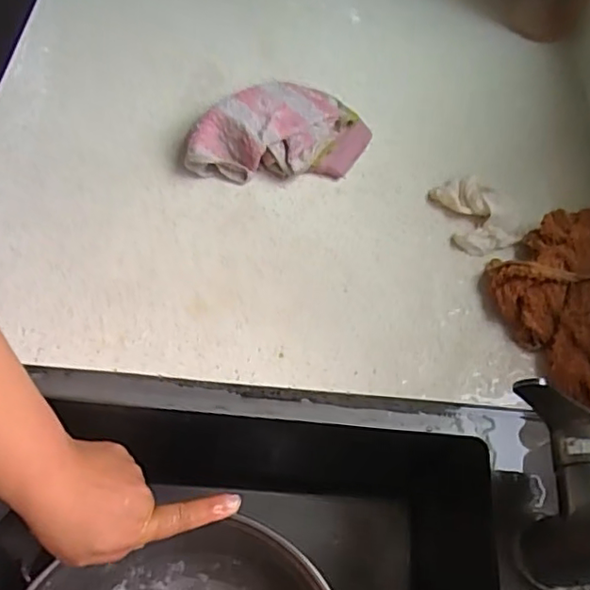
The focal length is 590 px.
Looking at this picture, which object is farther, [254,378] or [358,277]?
[358,277]

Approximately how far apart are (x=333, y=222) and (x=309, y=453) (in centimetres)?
21.3

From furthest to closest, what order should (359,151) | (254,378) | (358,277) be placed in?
(359,151) > (358,277) > (254,378)

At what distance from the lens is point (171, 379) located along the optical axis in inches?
17.38

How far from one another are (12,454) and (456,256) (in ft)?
1.21

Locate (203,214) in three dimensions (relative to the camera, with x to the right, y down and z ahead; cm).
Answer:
(-8.1, -7.1, 51.7)

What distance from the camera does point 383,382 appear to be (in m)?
0.45

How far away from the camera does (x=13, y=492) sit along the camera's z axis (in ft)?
1.24

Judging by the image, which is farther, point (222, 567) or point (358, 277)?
point (222, 567)

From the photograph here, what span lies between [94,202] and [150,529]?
27.3 centimetres

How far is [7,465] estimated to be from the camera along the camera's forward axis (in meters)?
0.37

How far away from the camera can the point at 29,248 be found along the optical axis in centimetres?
49.2

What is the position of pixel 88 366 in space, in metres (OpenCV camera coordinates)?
(-0.155, 0.053, 0.442)

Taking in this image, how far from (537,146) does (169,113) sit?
369mm

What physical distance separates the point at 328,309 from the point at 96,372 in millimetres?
185

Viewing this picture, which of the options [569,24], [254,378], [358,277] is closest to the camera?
[254,378]

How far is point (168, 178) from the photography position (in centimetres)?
52.9

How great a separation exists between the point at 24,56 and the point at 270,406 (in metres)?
0.44

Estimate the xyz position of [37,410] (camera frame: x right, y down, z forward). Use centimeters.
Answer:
(-17.0, 7.6, 38.9)

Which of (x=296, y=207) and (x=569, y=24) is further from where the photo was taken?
(x=569, y=24)

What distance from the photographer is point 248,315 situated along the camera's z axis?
18.45 inches

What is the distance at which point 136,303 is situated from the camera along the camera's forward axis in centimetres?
47.6

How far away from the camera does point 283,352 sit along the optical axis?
0.46 m
